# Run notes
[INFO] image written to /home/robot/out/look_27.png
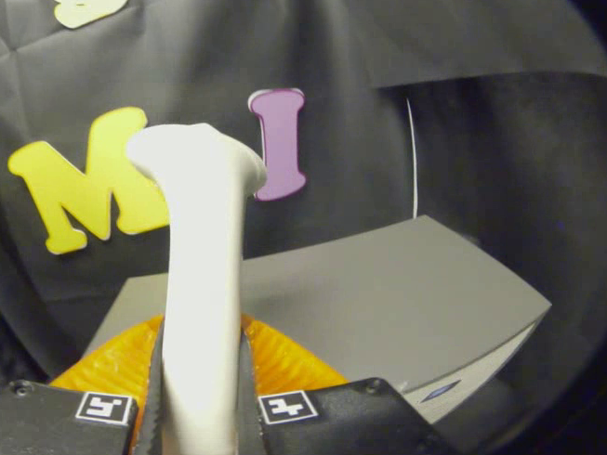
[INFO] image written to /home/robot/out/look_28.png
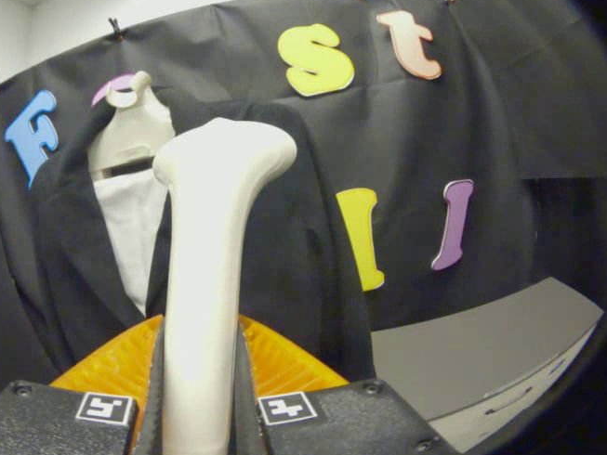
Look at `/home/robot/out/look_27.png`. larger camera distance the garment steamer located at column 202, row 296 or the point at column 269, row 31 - The point at column 269, row 31
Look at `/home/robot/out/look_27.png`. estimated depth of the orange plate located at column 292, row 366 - 9.8 cm
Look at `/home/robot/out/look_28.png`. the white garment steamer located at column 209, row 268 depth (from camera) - 11.8 cm
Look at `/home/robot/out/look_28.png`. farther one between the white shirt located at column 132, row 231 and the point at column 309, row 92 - The point at column 309, row 92
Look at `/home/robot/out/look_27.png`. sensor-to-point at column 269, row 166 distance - 66.0 cm
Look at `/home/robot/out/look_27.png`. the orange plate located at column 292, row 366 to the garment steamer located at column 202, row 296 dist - 4.8 cm
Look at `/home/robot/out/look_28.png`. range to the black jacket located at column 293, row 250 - 31.2 cm
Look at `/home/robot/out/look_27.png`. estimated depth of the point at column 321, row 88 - 60.9 cm
